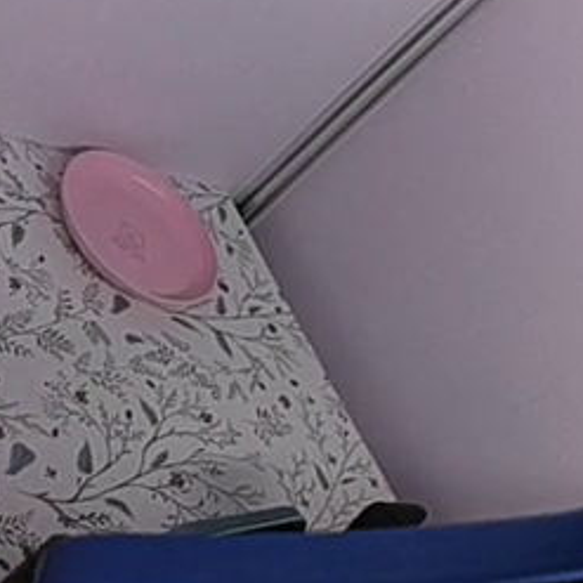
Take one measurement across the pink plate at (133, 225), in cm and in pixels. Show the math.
True size ≈ 19.6 cm
Opposite edges: (73, 157), (199, 301)
Size in pixels = √((199 - 73)² + (301 - 157)²) = 191 px
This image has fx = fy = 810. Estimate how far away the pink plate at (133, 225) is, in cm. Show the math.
Distance from the camera = focal length × true size / size in pixels = 810 × 19.6 / 191 = 83.1 cm
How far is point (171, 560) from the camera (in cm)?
6.7
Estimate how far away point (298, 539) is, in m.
0.068
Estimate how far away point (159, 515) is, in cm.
58.6
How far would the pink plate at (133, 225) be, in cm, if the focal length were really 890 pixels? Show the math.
Distance from the camera = focal length × true size / size in pixels = 890 × 19.6 / 191 = 91.3 cm
